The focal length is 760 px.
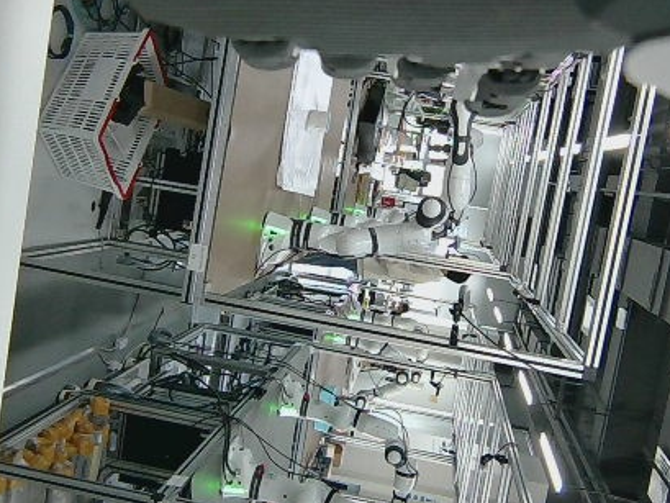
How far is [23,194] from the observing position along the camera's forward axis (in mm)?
1073

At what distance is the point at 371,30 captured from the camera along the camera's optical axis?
10.8 cm

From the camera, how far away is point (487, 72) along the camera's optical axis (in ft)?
0.630

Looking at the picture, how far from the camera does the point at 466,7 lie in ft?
0.331

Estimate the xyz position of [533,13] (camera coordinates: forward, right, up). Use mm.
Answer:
(100, 27, 32)

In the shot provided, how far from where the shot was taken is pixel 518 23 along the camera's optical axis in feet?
0.337

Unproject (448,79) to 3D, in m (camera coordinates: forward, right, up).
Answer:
(0.195, 0.029, 0.044)

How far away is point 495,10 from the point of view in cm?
10.0

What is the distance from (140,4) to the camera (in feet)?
0.371

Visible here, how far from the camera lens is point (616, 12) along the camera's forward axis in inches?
3.42

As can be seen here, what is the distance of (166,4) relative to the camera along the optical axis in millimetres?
112
